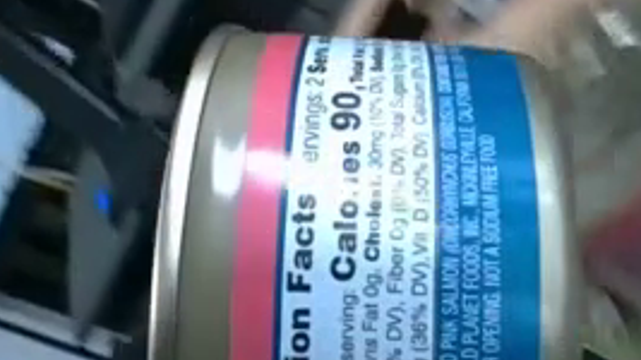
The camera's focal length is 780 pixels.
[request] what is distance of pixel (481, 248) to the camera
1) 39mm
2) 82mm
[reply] 2
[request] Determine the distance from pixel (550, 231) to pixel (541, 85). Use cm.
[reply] 2.1cm
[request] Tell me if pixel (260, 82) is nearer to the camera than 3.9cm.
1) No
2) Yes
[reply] 1
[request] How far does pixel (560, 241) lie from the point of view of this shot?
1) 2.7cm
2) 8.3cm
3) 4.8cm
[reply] 2
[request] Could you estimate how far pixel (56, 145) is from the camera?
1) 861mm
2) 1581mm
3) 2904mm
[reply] 3
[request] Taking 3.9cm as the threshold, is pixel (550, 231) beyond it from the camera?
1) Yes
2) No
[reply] 1
